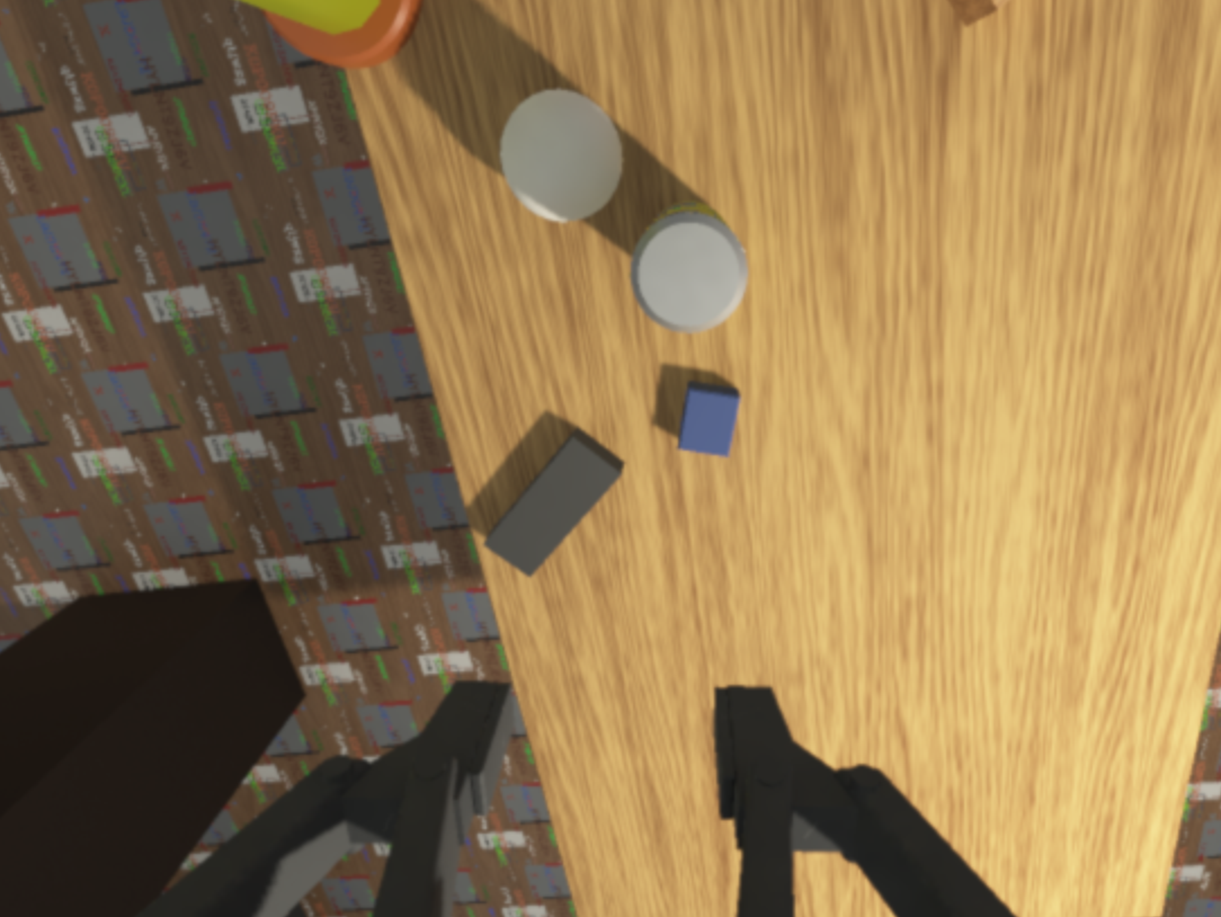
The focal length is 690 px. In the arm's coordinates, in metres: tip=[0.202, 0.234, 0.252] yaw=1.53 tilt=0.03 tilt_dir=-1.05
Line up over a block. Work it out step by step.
Block: at (708, 417)
Spot straight below the gripper: (666, 331)
Error right in the image: about 0.029 m
Error up in the image: about -0.052 m
Image right, in the arm's axes = (cos(yaw), sin(yaw)) = (cos(1.53), sin(1.53)) = (0.041, 0.999)
Image up, in the arm's axes = (-sin(yaw), cos(yaw)) = (-0.999, 0.041)
Move = error right * image right + error up * image up = 0.029 * (0.041, 0.999) + (-0.052) * (-0.999, 0.041) = (0.053, 0.027) m
New position = tip + move = (0.202, 0.234) + (0.053, 0.027) = (0.255, 0.261) m
Distance to move = sqrt(0.053^2 + 0.027^2) = 0.059 m
Lined up to begin with (within 0.02 m)? 0.059 >= 0.02, so no
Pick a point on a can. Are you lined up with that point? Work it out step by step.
Can: at (688, 269)
Spot straight below the gripper: (666, 331)
Error right in the image: about 0.013 m
Error up in the image: about 0.057 m
Image right, in the arm's axes = (cos(yaw), sin(yaw)) = (cos(1.53), sin(1.53)) = (0.041, 0.999)
Image up, in the arm's axes = (-sin(yaw), cos(yaw)) = (-0.999, 0.041)
Move = error right * image right + error up * image up = 0.013 * (0.041, 0.999) + 0.057 * (-0.999, 0.041) = (-0.056, 0.015) m
New position = tip + move = (0.202, 0.234) + (-0.056, 0.015) = (0.146, 0.249) m
Distance to move = sqrt((-0.056)^2 + 0.015^2) = 0.058 m
Lined up (within 0.02 m)? 0.058 >= 0.02, so no
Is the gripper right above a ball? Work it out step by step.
Ball: at (562, 156)
Spot straight below the gripper: (666, 331)
Error right in the image: about -0.052 m
Error up in the image: about 0.103 m
Image right, in the arm's axes = (cos(yaw), sin(yaw)) = (cos(1.53), sin(1.53)) = (0.041, 0.999)
Image up, in the arm's axes = (-sin(yaw), cos(yaw)) = (-0.999, 0.041)
Move = error right * image right + error up * image up = -0.052 * (0.041, 0.999) + 0.103 * (-0.999, 0.041) = (-0.105, -0.048) m
New position = tip + move = (0.202, 0.234) + (-0.105, -0.048) = (0.097, 0.186) m
Distance to move = sqrt((-0.105)^2 + (-0.048)^2) = 0.115 m
Lined up (within 0.02 m)? 0.115 >= 0.02, so no
